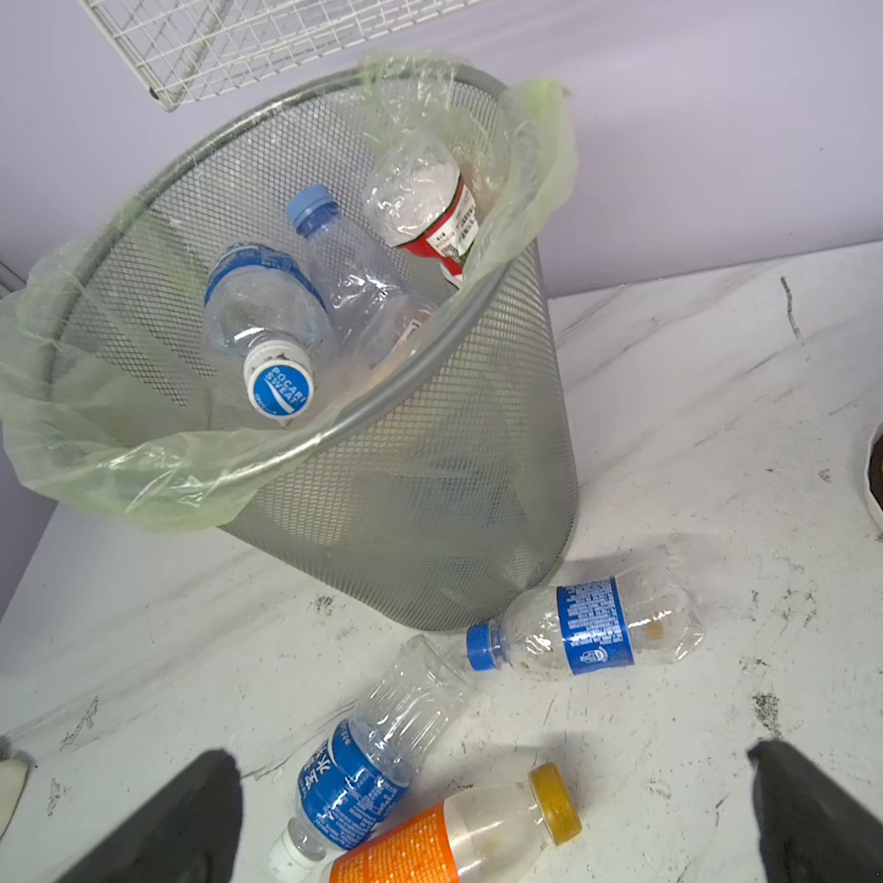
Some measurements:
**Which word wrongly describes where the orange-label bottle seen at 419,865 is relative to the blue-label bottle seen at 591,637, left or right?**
right

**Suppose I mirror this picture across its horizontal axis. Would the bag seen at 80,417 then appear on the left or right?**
left

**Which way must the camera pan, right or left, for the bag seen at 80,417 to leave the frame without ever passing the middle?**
right

